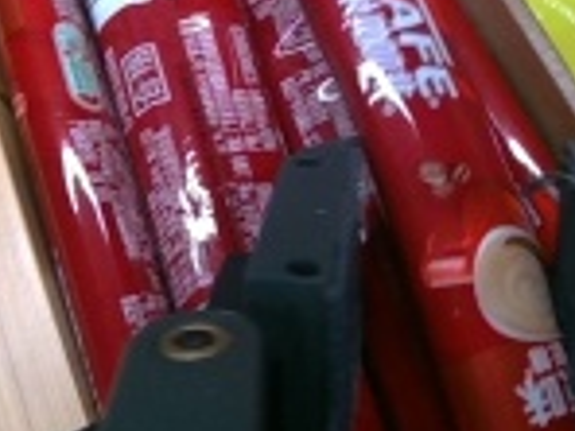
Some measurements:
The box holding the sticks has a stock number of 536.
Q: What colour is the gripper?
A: Dark grey or black
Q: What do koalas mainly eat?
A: Koalas mainly eat eucalyptus leaves.
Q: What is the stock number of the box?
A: 536
Q: How far away from the viewer does pixel column 293, row 386 sit, in m? No need to be exact.
A: Approx. 0.07 m.
Q: Say the depth of pixel column 545, row 165. Measure in m. No need to be exact.
A: Approx. 0.11 m.
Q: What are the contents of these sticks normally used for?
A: They are normally mixed with hot water to make a cup of coffee.
Q: Could you estimate how far the red coffee stick seen at column 421, row 114 is from the camera, in m? No need to be exact.
A: Approx. 0.10 m.
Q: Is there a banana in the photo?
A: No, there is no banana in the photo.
Q: Could you check which is nearer to the camera, pixel column 460, row 265 or pixel column 312, row 29?
A: Pixel column 460, row 265.
